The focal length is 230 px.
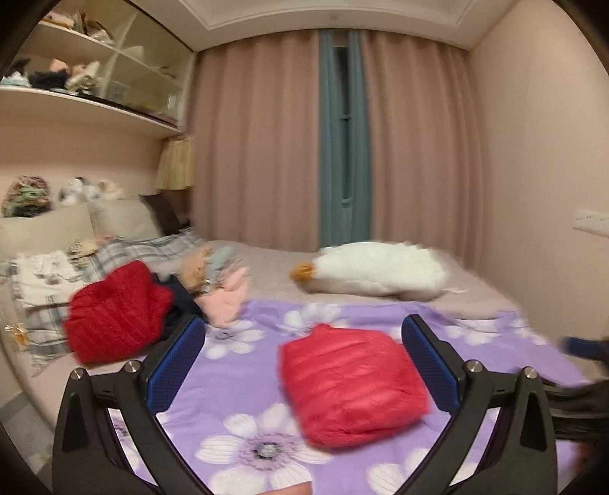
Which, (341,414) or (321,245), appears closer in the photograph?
(341,414)

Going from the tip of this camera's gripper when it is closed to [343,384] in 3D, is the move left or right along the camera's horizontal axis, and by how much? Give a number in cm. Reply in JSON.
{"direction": "right", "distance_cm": 6.9}

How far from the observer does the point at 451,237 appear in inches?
56.23

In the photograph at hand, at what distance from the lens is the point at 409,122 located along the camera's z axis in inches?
51.74

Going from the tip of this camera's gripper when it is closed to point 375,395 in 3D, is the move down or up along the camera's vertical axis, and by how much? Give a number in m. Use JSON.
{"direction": "down", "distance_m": 0.204}

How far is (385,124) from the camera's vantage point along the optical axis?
134.8 cm

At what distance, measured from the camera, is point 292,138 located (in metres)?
1.45

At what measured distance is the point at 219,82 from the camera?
140.1cm

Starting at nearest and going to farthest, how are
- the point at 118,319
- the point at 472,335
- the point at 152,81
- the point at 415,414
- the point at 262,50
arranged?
the point at 415,414, the point at 118,319, the point at 472,335, the point at 152,81, the point at 262,50

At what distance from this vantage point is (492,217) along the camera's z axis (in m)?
1.29

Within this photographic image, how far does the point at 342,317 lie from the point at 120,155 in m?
1.62

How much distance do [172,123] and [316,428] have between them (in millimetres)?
1842

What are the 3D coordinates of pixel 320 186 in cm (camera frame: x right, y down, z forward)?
(10.6, -40.7, 147.9)

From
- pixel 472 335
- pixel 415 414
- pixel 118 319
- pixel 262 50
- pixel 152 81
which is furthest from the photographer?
pixel 262 50

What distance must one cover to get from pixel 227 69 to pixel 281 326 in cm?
186.1

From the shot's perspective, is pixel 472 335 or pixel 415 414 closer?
pixel 415 414

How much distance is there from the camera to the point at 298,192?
1.51m

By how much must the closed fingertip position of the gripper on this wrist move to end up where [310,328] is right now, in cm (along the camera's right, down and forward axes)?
(2.2, 22.8, 62.2)

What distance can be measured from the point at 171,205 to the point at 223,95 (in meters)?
0.92

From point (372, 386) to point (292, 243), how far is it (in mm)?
1292

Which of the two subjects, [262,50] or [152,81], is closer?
[152,81]

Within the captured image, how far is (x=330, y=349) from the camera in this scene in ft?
1.52

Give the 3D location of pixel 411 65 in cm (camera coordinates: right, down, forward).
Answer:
(80.4, -137.8, 121.4)

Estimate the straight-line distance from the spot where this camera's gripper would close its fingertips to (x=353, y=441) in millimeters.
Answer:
338

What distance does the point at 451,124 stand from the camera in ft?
4.21

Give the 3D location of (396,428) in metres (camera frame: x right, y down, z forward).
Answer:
(0.168, 0.324, 0.310)

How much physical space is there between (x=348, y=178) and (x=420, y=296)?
94.5 cm
